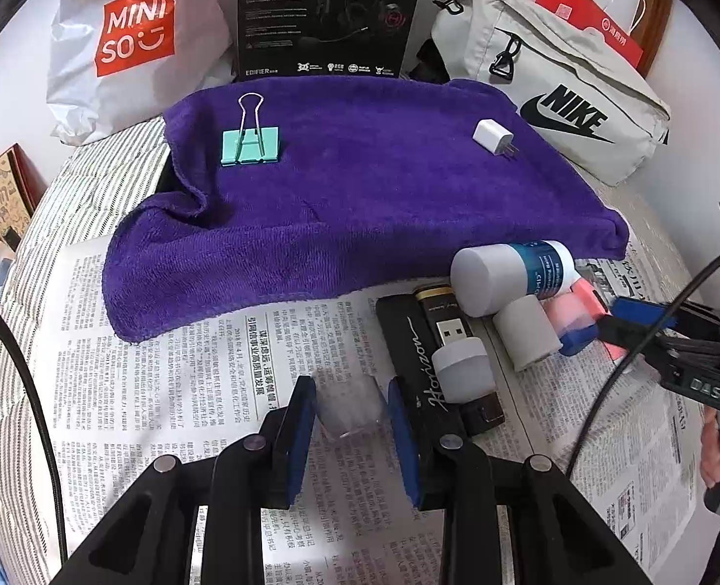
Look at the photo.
The camera is separated from pixel column 448, row 147 by 24.4 cm.
Ranking pixel column 470, row 405 and pixel column 519, row 177 by depth, the farther comes out as pixel column 519, row 177.
The actual distance between pixel column 519, row 177 and pixel column 401, row 441 is close to 25.9 cm.
